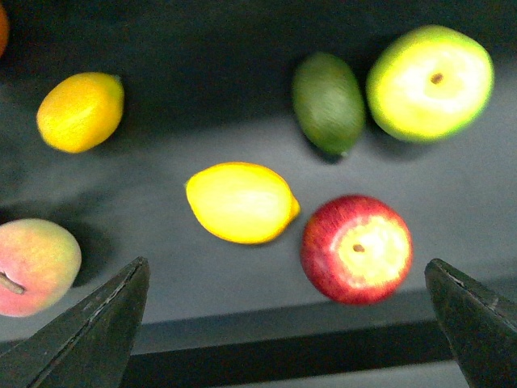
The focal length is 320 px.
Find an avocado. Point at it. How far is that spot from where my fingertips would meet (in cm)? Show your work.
Where the fingertips would meet: pixel (284, 270), depth ~ 10.0 cm
Avocado: pixel (327, 102), depth ~ 24.4 cm
Ahead = object depth - fingertip depth = 24.4 - 10.0 = 14.4 cm
Right of the fingertips ~ 4.4 cm
Down from the fingertips ~ -9.5 cm
Straight-line distance = sqrt(ahead**2 + right**2 + down**2) = sqrt(14.4**2 + 4.4**2 + (-9.5)**2) = 17.8 cm
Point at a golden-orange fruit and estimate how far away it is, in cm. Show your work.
Location: (79, 110)
Edge pixels: (80, 73), (80, 152)
Span in pixels = 152 - 73 = 79 px
True span ~ 7.0 cm
Distance = focal length * true span / span in pixels = 320 * 7.0 / 79 = 28.4 cm
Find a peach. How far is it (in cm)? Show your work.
Location: (32, 265)
Edge pixels: (40, 219), (40, 310)
Span in pixels = 310 - 219 = 91 px
True span ~ 7.9 cm
Distance = focal length * true span / span in pixels = 320 * 7.9 / 91 = 27.8 cm
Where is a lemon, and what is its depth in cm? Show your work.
Location: (241, 203)
Edge pixels: (200, 223), (285, 181)
Span in pixels = sqrt((285 - 200)**2 + (223 - 181)**2) = 95 px
True span ~ 7.7 cm
Distance = focal length * true span / span in pixels = 320 * 7.7 / 95 = 25.9 cm
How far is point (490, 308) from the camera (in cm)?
7.5
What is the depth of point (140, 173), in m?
0.31
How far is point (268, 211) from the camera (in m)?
0.25
